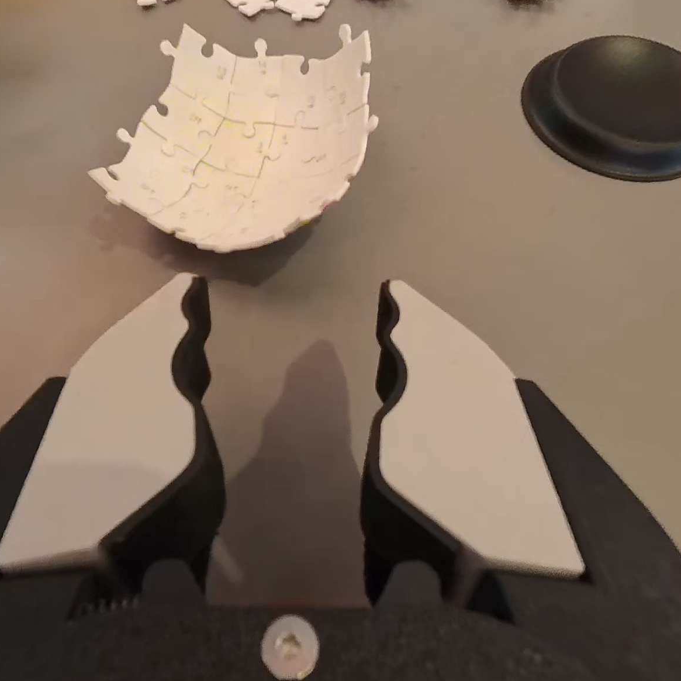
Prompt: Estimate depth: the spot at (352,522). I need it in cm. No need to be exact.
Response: Approx. 16 cm.

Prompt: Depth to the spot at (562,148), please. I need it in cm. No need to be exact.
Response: Approx. 22 cm.

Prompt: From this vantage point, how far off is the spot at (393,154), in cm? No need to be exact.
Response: Approx. 22 cm.

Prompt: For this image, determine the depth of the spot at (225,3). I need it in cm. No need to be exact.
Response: Approx. 26 cm.

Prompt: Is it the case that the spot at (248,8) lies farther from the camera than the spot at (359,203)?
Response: Yes.

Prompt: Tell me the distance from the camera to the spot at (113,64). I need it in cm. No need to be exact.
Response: Approx. 24 cm.

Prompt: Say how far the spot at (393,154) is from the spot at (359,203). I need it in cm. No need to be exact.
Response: Approx. 3 cm.

